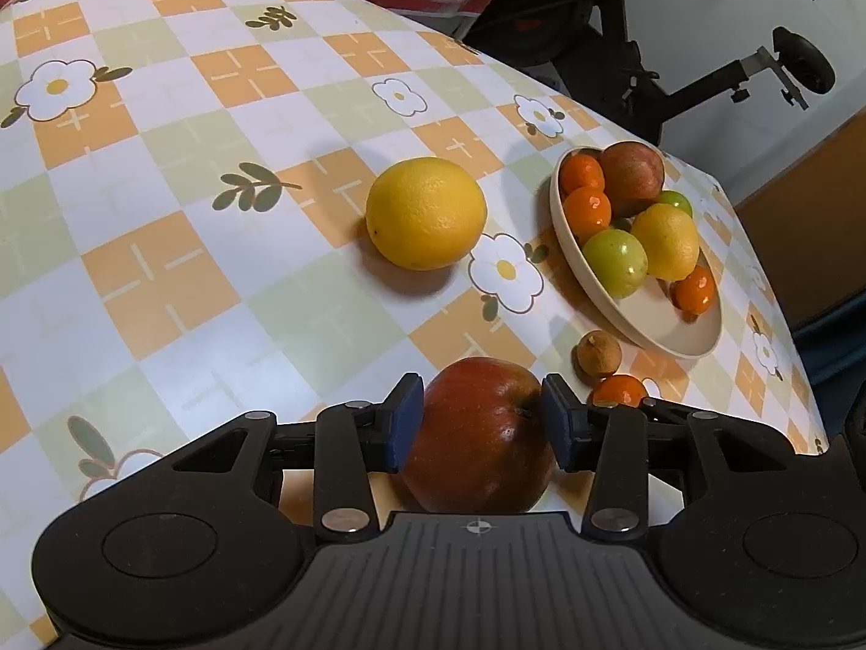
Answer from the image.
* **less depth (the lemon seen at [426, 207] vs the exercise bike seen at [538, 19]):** The lemon
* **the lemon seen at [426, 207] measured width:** 59 mm
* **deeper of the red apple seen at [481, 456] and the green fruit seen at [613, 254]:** The green fruit
